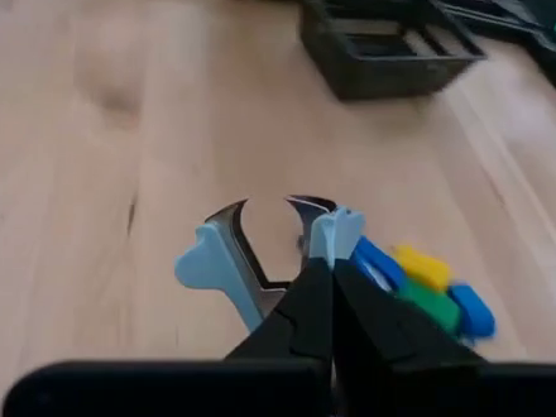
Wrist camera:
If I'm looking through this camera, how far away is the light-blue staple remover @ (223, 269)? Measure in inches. The light-blue staple remover @ (223, 269) sits about 5.3 inches away.
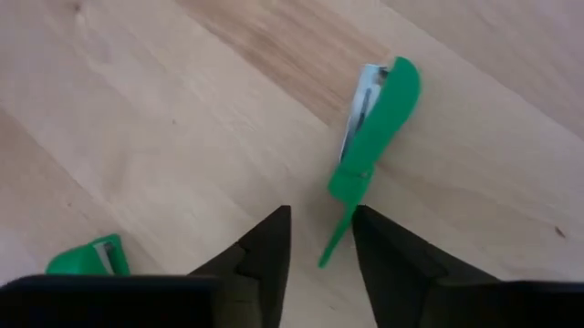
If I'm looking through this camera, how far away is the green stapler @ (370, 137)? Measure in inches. The green stapler @ (370, 137) sits about 4.1 inches away.
